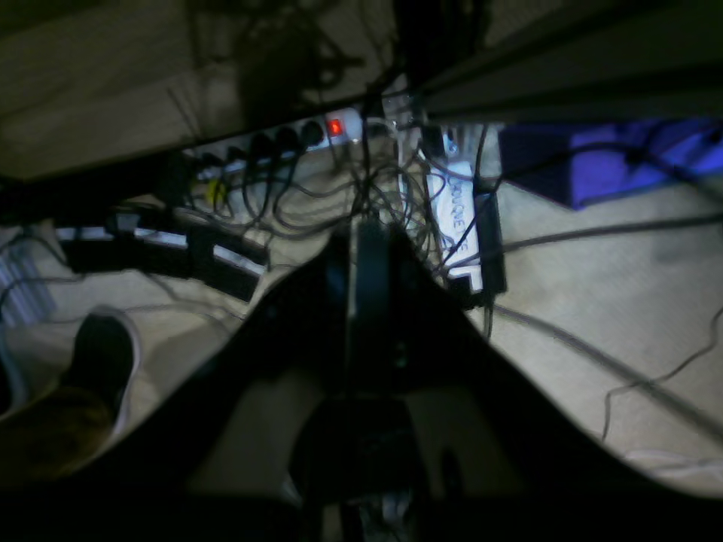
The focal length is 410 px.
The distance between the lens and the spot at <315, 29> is 23 in.
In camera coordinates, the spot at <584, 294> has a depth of 28 in.
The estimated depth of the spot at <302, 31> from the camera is 23 in.
